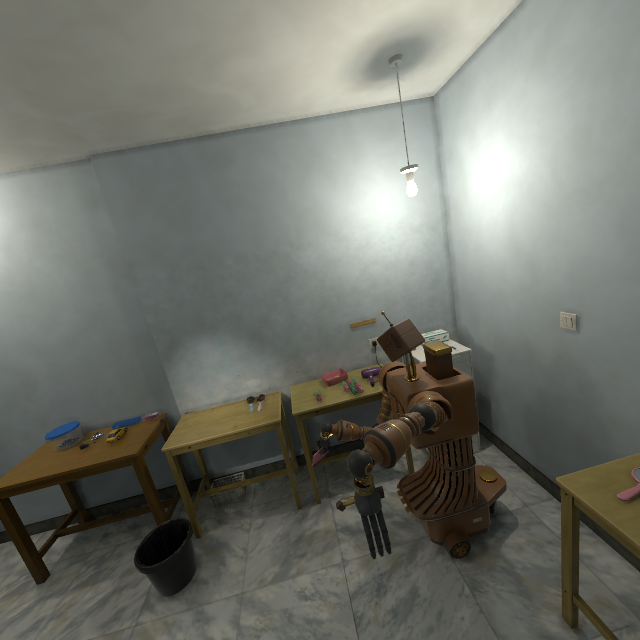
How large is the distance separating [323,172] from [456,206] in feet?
3.327

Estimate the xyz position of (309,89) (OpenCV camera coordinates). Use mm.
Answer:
(-61, -1348, 1697)

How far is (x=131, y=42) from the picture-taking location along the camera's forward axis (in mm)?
1120

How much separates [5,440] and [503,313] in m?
3.812

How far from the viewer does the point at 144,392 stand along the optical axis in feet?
7.640

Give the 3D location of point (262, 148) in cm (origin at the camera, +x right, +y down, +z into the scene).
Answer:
(-40.4, -120.6, 204.1)

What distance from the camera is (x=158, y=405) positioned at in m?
2.365

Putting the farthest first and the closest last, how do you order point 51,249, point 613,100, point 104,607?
point 51,249, point 104,607, point 613,100

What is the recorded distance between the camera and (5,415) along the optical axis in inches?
87.63

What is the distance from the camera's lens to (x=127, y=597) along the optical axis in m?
1.780

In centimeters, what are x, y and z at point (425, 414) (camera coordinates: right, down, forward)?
(37.3, 33.4, 102.7)

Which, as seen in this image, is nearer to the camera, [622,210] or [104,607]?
[622,210]

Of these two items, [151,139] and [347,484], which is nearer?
[151,139]

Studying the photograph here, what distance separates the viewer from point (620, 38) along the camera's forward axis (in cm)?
103.3

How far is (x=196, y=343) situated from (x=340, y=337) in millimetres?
1138

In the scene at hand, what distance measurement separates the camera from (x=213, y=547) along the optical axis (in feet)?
6.519

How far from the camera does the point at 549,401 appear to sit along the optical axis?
1713 mm

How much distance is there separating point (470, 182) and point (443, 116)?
1.814 ft

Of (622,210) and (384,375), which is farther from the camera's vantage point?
(384,375)

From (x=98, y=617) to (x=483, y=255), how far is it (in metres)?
3.271

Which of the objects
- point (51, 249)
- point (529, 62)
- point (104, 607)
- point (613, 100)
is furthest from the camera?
point (51, 249)

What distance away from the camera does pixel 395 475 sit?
2264 mm

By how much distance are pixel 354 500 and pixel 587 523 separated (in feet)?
5.598
